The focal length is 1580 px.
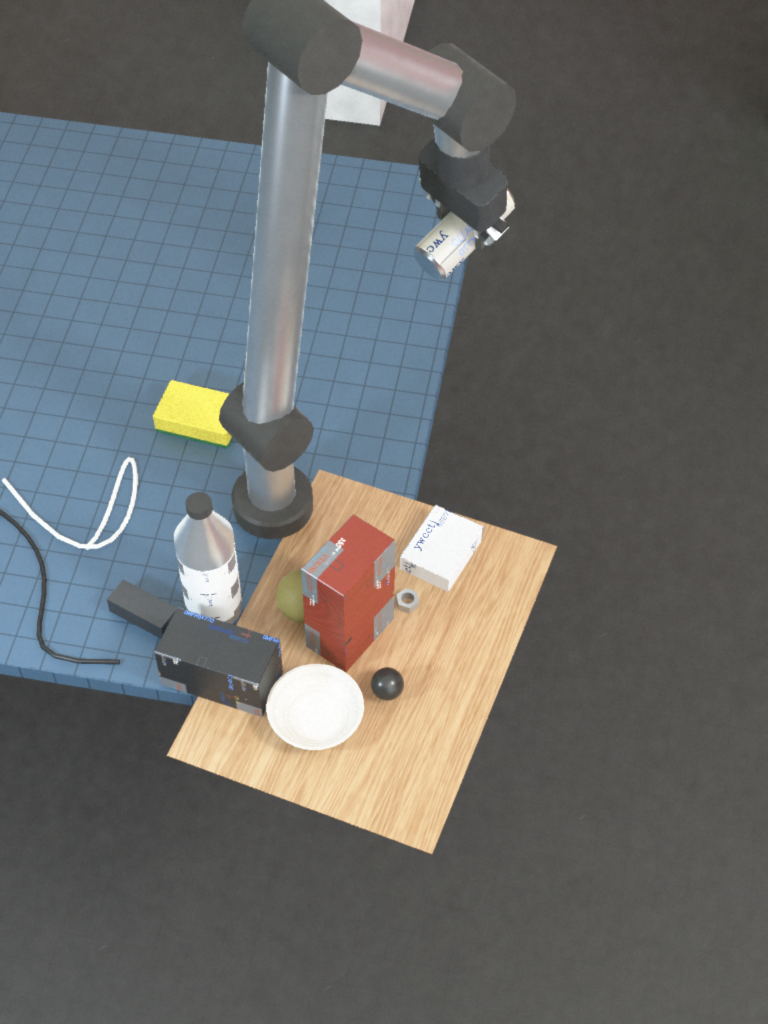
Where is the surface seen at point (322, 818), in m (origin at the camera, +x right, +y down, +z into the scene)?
(-0.095, 0.475, 2.451)

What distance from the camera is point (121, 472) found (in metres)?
2.082

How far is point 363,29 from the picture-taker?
5.053 ft

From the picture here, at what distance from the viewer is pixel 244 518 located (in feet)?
6.582

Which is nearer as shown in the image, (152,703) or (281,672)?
(281,672)

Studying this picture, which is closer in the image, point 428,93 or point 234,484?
point 428,93

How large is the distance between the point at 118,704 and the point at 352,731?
83.5 cm

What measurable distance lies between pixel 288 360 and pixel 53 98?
189.6cm

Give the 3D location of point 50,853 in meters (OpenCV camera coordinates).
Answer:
(-0.509, 0.521, 2.414)

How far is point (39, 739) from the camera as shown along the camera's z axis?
252.8 centimetres

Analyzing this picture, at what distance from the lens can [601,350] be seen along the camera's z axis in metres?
3.024

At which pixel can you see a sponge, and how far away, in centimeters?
(192, 414), 210.4 centimeters

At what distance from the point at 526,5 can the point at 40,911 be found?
2340 mm

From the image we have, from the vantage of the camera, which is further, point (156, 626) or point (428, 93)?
point (156, 626)

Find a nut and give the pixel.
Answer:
(408, 595)

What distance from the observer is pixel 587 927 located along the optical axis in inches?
92.53

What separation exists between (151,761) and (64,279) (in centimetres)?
76.9

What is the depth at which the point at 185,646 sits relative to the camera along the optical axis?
6.038 ft

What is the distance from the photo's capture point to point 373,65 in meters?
1.545
